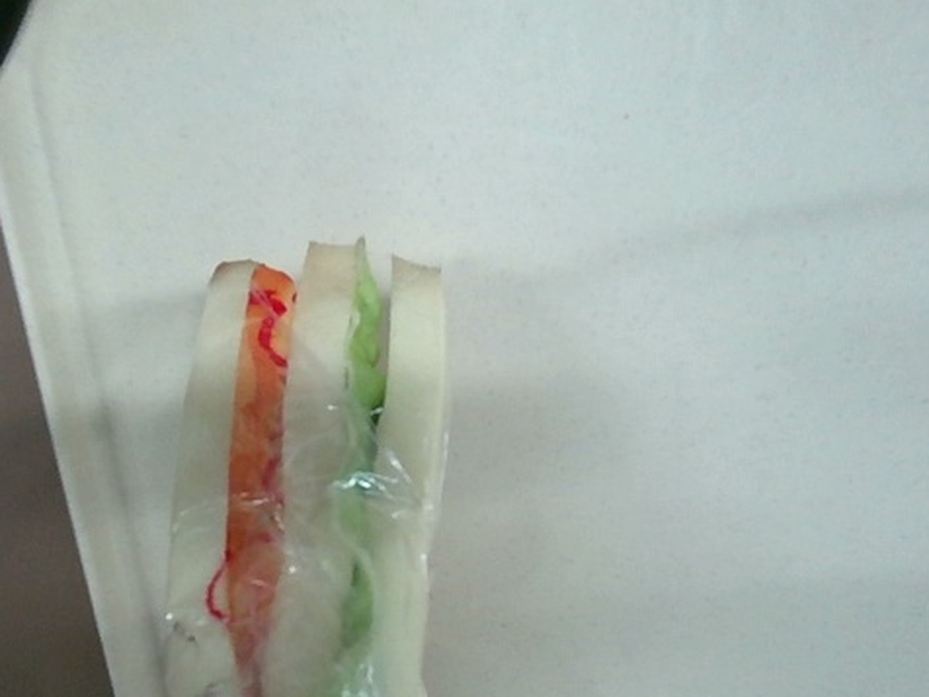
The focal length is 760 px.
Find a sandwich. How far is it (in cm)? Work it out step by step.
Pixel: (303, 584)
Edges: (172, 566), (426, 592)
Apparent size = √((426 - 172)² + (592 - 566)²) = 255 px
Actual size ≈ 3.6 cm
Distance = focal length · actual size / apparent size = 760 · 3.6 / 255 = 10.7 cm
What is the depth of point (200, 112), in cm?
19.1
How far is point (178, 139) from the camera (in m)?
0.19
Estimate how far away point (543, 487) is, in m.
0.21
